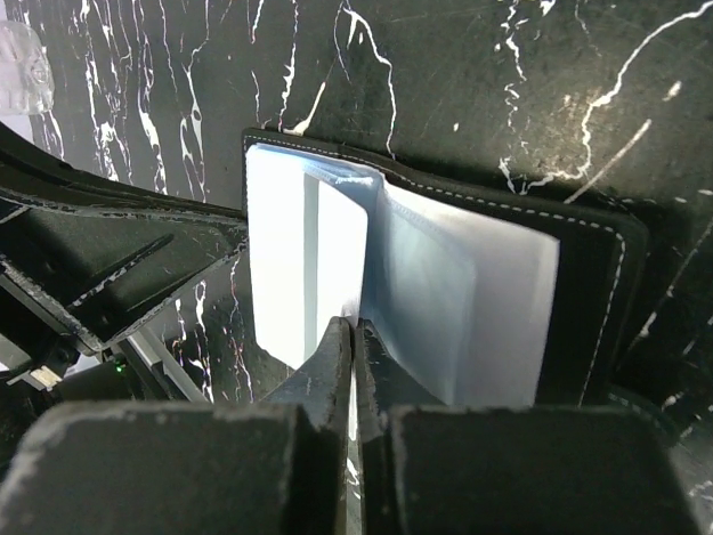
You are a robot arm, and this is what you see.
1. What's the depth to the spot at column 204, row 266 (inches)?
7.8 in
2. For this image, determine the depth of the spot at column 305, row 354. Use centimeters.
18.6 cm
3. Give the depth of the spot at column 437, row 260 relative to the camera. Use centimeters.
12.4 cm
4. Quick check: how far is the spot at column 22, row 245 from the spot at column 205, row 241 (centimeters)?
6.5 cm
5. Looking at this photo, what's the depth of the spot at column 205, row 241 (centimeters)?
19.2 cm
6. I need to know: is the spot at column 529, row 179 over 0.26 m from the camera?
no
